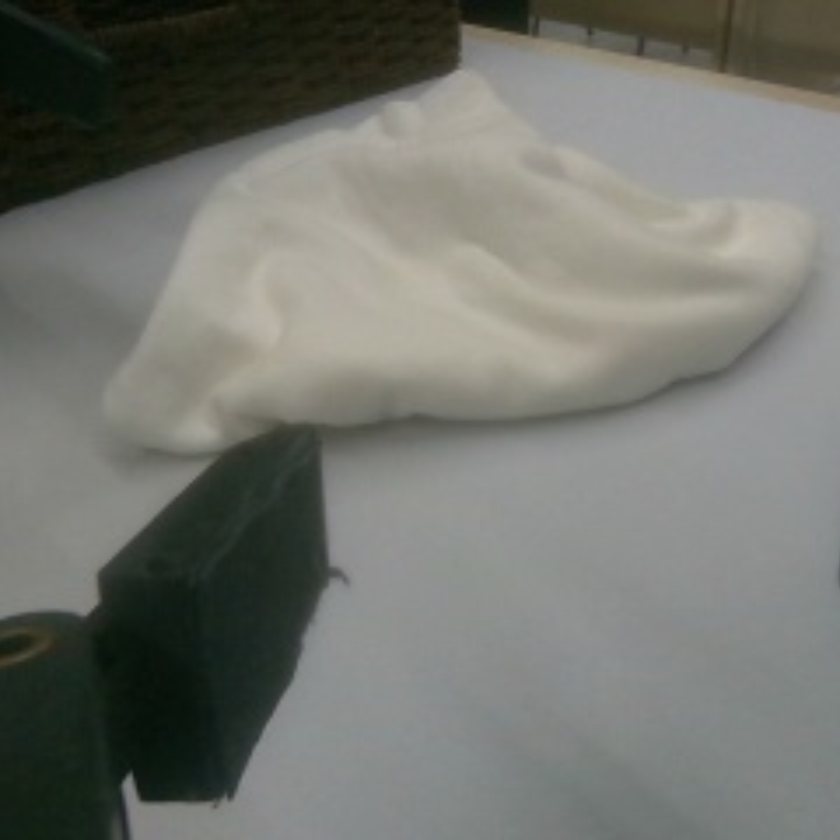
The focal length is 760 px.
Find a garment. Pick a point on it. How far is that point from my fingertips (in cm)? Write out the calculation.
Where the fingertips would meet: at (577, 479), depth ≈ 11.2 cm
Garment: at (477, 264), depth ≈ 24.1 cm
Ahead = object depth − fingertip depth = 24.1 − 11.2 = 12.9 cm
Right of the fingertips ≈ -2.1 cm
Down from the fingertips ≈ -5.9 cm
Total distance = √(ahead² + right² + down²) = √(12.9² + (-2.1)² + (-5.9)²) = 14.3 cm
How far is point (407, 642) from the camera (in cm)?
16.1
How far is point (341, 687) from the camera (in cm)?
15.3
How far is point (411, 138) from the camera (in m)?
0.290
